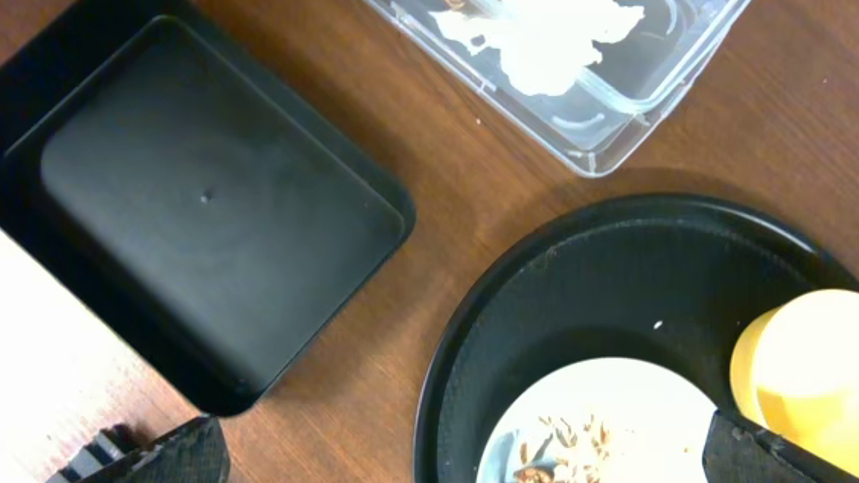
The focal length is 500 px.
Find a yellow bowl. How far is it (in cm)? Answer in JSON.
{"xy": [829, 371], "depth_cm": 35.2}
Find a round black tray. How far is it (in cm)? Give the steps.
Location: (643, 278)
Endpoints: (416, 427), (802, 235)
Apparent size = sqrt((802 - 416)^2 + (427 - 235)^2) = 431 px
Actual size ≈ 31.1 cm
Depth = focal length * actual size / apparent size = 500 * 31.1 / 431 = 36.1 cm
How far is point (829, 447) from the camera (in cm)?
33.5
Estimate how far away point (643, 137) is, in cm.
37.4
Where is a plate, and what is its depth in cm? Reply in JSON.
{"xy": [626, 393], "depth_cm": 34.5}
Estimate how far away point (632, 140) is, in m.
0.373
